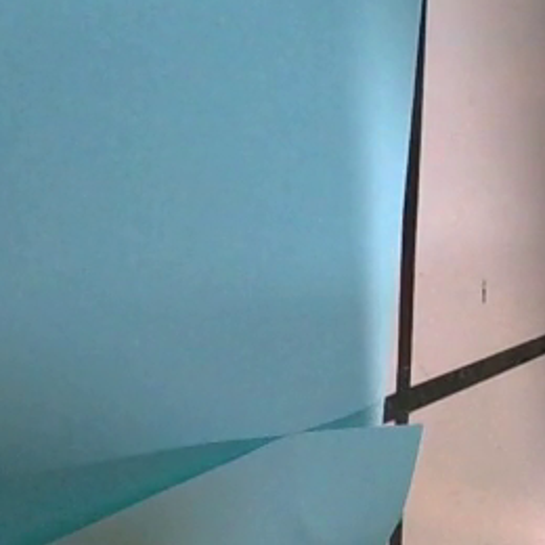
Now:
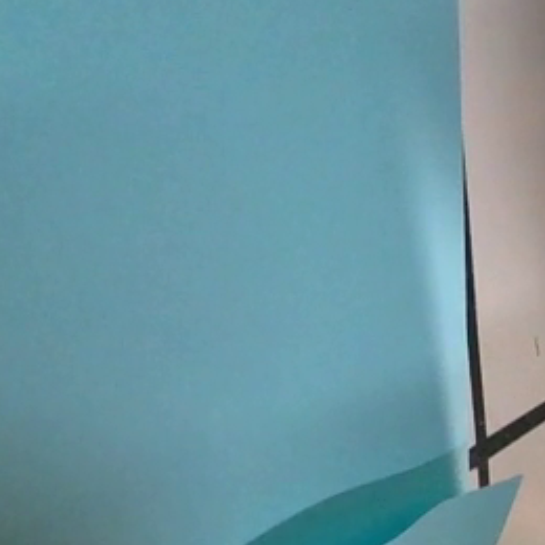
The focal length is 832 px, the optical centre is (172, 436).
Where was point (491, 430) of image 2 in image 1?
[417, 379]
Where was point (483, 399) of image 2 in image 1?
[411, 339]
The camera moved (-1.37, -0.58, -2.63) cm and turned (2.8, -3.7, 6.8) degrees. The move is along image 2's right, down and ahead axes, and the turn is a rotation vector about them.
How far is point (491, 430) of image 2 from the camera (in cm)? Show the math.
In image 1: (417, 379)
Lens distortion: small
Corrected for the turn = (417, 379) rotated by (-2.8, 3.7, -6.8) degrees = (469, 387)
Shift in y = 387 - 430 = -43 px
Pixels from centre = 387 - 436 = -49 px
Depth = (focal length * move down - pixels from centre * move ahead) / shift = (832 * (-0.58) - (-49) * (-2.63)) / (-43) = (-482.56 - 128.87) / (-43) = -611.43 / (-43) = 14.2 cm
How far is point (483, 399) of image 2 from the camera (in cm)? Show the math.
In image 1: (411, 339)
Lens distortion: small
Corrected for the turn = (411, 339) rotated by (-2.8, 3.7, -6.8) degrees = (458, 347)
Shift in y = 347 - 399 = -52 px
Pixels from centre = 347 - 436 = -89 px
Depth = (focal length * move down - pixels from centre * move ahead) / shift = (832 * (-0.58) - (-89) * (-2.63)) / (-52) = (-482.56 - 234.07) / (-52) = -716.63 / (-52) = 13.8 cm
